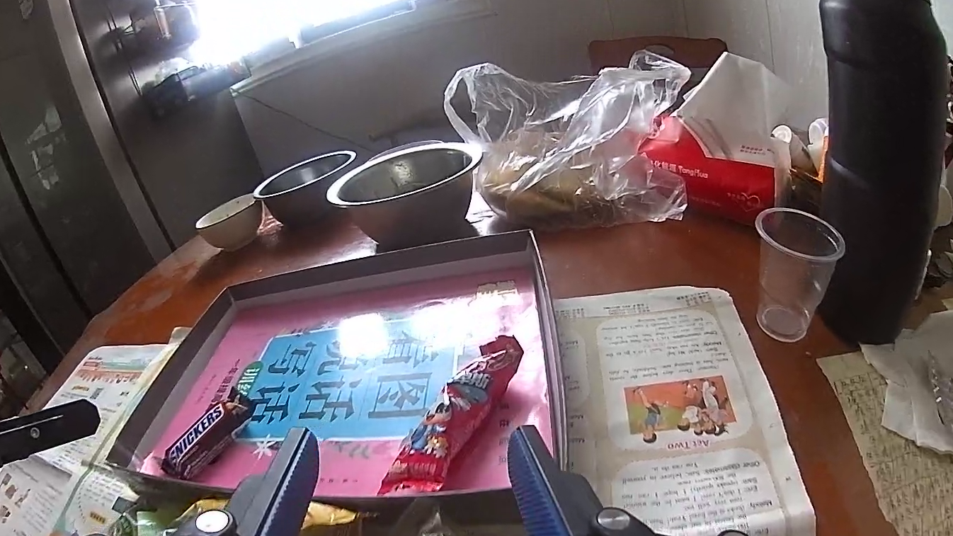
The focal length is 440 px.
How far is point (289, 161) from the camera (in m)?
1.426
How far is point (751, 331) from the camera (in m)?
0.237
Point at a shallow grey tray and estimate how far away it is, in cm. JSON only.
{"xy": [498, 251], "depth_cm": 35.3}
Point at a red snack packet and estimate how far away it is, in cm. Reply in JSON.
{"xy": [466, 401], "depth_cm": 22.7}
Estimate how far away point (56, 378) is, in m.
0.477
